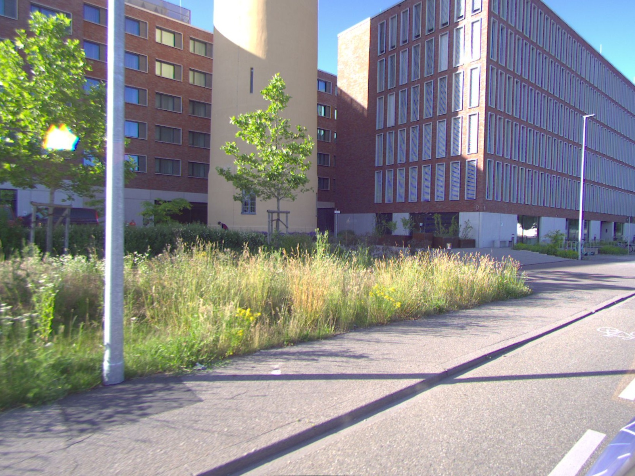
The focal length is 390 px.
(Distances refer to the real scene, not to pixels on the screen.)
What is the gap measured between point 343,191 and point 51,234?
106 feet

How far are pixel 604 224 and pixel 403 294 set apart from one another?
55743 millimetres

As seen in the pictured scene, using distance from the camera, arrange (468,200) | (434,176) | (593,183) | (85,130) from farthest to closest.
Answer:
(593,183), (434,176), (468,200), (85,130)

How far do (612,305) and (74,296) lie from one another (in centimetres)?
1123

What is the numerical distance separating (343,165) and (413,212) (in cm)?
1004

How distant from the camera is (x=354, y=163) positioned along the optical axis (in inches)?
1567

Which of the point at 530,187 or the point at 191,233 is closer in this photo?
the point at 191,233

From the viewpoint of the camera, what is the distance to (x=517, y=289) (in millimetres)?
9766

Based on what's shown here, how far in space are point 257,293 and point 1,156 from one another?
23.4 ft

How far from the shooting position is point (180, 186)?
3915 centimetres

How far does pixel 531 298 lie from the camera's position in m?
9.42

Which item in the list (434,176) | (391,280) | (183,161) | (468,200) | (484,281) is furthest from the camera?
(183,161)

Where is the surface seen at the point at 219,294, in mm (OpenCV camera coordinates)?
(-1642, 916, 6634)

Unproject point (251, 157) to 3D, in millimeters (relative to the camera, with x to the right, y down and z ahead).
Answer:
(-2222, -2594, 13129)

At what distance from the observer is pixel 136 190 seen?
36.6m

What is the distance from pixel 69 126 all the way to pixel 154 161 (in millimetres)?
38581

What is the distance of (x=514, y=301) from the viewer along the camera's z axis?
880cm

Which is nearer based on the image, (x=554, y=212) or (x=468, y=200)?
(x=468, y=200)

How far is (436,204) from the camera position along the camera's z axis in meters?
32.3

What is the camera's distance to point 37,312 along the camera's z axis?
19.0ft

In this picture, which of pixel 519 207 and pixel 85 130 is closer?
pixel 85 130

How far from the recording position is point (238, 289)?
5.84 meters

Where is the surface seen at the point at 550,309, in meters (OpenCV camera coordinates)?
(4.86, 1.43, 8.23)
